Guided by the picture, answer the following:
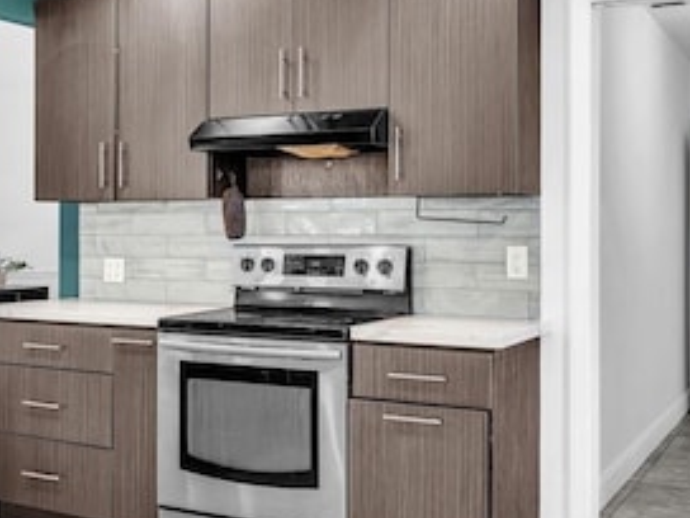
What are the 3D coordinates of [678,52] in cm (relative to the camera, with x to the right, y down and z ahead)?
(210, -132, 693)

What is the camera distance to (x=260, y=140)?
12.3ft

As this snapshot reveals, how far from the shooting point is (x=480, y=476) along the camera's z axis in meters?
3.18

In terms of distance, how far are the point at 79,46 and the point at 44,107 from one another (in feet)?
1.01

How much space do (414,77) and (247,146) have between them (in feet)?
2.17

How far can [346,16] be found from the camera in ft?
12.1

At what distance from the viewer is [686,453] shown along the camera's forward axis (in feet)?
19.7

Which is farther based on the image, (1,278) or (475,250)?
(1,278)

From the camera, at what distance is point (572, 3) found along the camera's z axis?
3.71 meters

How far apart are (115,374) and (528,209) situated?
163 centimetres

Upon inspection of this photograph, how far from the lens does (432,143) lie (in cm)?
359

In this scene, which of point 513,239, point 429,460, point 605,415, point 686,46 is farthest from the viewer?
point 686,46

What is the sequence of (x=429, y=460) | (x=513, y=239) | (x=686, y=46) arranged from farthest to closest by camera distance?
(x=686, y=46) → (x=513, y=239) → (x=429, y=460)

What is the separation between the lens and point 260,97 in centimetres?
385

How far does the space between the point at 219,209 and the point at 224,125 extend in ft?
2.01

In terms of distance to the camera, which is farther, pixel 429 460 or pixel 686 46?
pixel 686 46

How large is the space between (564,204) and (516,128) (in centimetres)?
39

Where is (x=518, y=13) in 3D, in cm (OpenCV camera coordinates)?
(56, -81, 349)

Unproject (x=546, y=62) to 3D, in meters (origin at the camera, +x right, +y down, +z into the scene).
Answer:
(0.69, -0.69, 3.74)

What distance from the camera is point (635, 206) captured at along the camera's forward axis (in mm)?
5414

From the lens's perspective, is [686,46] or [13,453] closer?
[13,453]

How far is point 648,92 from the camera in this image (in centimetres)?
580

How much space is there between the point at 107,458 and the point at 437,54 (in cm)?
190
